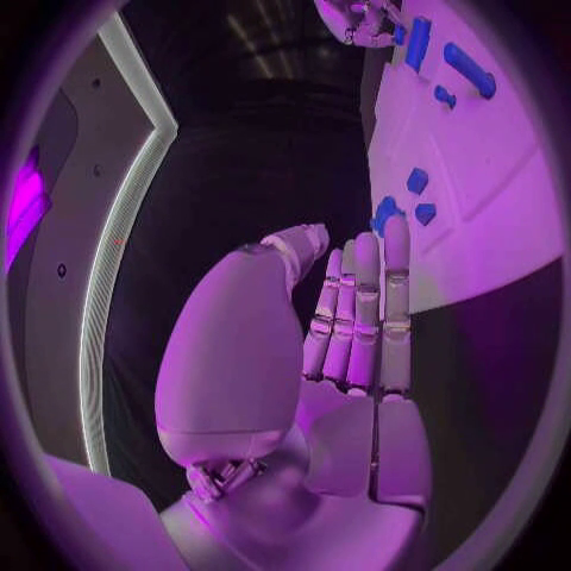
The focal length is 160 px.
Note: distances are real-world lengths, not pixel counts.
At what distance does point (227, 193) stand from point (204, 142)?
0.64m

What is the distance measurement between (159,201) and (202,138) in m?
0.57

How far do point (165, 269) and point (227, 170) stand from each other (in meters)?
0.63

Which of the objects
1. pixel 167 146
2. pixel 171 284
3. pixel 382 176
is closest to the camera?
pixel 382 176

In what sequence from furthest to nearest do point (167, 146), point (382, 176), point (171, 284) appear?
point (167, 146)
point (171, 284)
point (382, 176)

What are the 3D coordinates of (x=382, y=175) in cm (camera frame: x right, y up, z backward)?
(19.8, 17.9, -26.4)

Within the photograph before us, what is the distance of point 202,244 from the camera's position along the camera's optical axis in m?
0.79

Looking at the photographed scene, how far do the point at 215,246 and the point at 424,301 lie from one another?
2.767ft

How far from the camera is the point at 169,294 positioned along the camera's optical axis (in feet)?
2.44

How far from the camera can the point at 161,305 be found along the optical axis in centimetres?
73.5

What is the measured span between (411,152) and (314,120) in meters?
1.17

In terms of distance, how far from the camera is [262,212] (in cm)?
80.4

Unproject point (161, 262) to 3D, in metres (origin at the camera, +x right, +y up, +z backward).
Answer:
(-0.757, 0.105, -0.790)

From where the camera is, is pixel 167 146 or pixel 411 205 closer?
pixel 411 205

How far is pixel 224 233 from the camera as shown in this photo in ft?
2.60

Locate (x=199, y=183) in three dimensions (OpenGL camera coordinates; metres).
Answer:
(-0.586, 0.541, -0.903)

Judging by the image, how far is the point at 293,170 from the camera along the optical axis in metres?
0.85

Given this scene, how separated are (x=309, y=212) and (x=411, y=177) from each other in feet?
2.22

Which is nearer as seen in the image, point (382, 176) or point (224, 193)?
point (382, 176)

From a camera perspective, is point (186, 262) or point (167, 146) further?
point (167, 146)

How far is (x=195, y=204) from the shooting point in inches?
33.92

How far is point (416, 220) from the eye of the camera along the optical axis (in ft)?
0.49

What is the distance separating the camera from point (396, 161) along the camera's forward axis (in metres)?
0.19
